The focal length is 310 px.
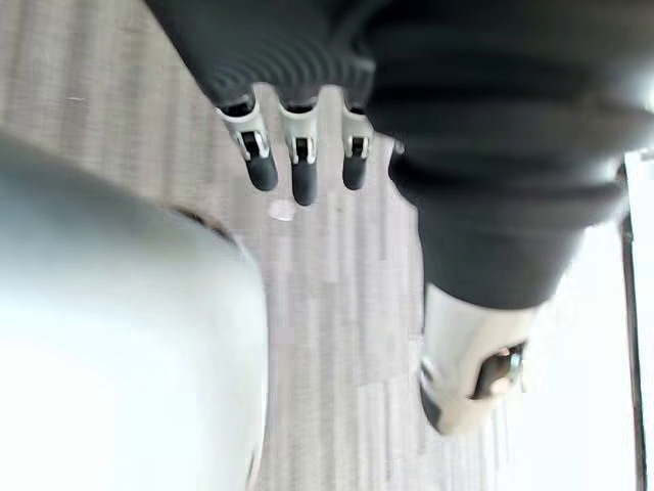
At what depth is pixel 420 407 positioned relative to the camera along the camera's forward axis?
843 millimetres

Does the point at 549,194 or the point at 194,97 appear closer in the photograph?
the point at 549,194

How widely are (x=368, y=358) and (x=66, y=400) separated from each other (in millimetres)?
737

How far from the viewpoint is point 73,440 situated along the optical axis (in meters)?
0.081

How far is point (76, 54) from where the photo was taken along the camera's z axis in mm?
501

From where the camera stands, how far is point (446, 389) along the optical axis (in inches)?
3.38

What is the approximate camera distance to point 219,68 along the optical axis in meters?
0.076

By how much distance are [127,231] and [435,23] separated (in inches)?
4.65

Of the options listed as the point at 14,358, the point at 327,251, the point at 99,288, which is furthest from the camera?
the point at 327,251

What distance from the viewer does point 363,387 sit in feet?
2.472

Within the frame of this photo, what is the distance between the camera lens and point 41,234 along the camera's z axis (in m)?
0.087

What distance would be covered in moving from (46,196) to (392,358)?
80.8cm

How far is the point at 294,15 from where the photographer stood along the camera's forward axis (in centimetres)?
6.2

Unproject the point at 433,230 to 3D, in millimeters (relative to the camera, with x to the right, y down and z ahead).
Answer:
(21, -5, 67)

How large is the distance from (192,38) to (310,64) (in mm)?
26

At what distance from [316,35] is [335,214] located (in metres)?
0.689

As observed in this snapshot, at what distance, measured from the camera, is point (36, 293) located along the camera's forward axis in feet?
0.264

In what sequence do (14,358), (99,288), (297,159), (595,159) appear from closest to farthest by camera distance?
(595,159) < (14,358) < (99,288) < (297,159)

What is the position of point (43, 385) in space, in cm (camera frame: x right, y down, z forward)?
(-7.5, 3.4, 7.8)

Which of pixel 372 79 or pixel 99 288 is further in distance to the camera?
pixel 99 288

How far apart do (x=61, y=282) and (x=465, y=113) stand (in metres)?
0.110

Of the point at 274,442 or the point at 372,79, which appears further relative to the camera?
the point at 274,442

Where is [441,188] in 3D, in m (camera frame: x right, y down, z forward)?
(0.021, -0.013, 0.060)
